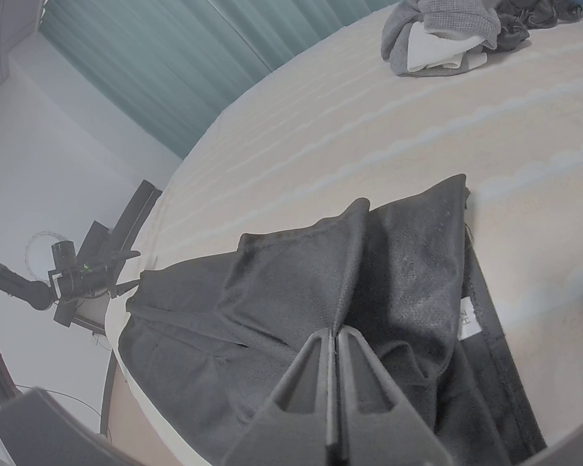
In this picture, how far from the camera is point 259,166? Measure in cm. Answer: 34.8 centimetres
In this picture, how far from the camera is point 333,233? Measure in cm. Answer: 15.3 centimetres
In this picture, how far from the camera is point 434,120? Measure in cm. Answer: 15.6 centimetres
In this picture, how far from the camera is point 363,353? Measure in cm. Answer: 6.9 centimetres
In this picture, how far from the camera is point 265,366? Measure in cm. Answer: 13.9 centimetres
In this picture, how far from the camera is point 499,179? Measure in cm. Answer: 9.8 centimetres
